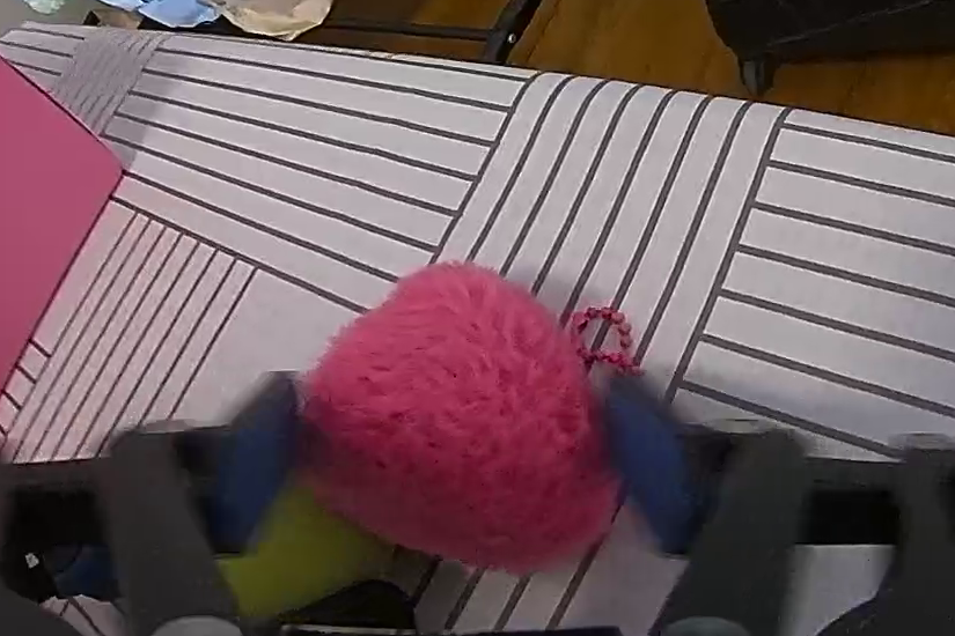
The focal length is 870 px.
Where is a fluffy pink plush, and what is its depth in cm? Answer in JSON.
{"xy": [452, 409], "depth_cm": 13.1}
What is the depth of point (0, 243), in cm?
26.5
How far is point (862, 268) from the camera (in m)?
0.16
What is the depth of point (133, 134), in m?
0.31
